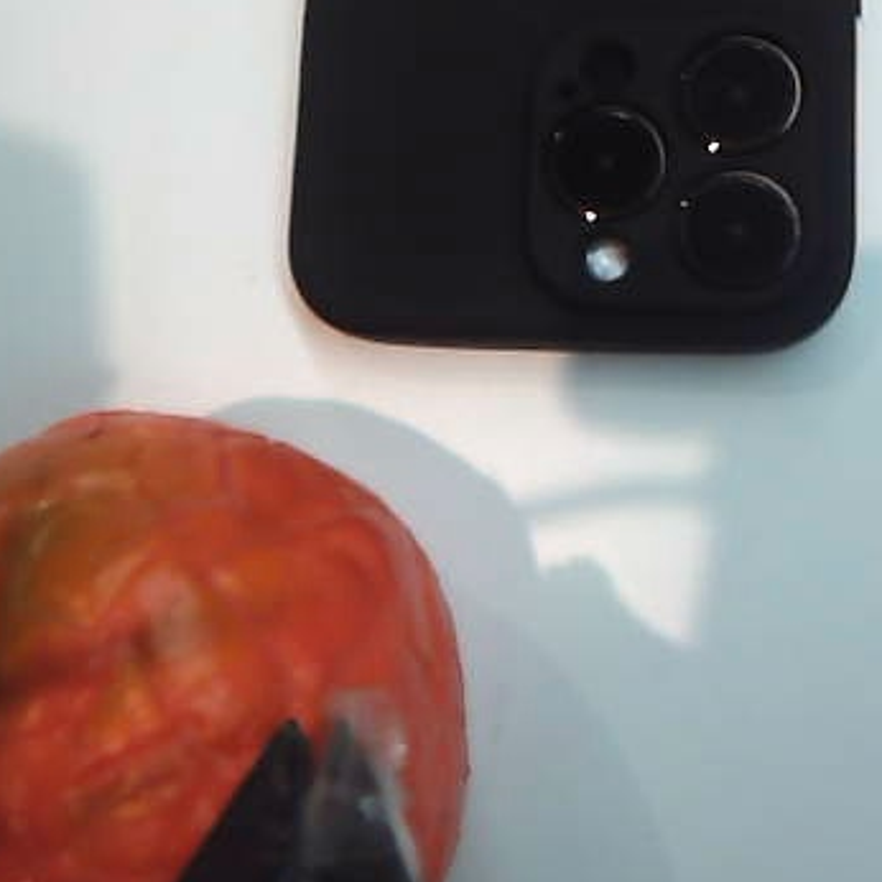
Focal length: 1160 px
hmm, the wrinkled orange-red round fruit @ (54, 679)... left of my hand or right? To line up with the wrinkled orange-red round fruit @ (54, 679), the gripper must shift left.
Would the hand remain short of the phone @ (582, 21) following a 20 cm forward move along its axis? no
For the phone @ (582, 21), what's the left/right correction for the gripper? Relative to the jaws, the side-to-side position of the phone @ (582, 21) is 2.8 cm right.
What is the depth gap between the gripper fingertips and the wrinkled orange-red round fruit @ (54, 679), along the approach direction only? For the fingertips to be even with the wrinkled orange-red round fruit @ (54, 679), the arm must advance 0.8 cm.
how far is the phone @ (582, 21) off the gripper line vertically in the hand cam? The gripper-frame vertical offset from the gripper line to the phone @ (582, 21) comes out to 2.8 cm up.
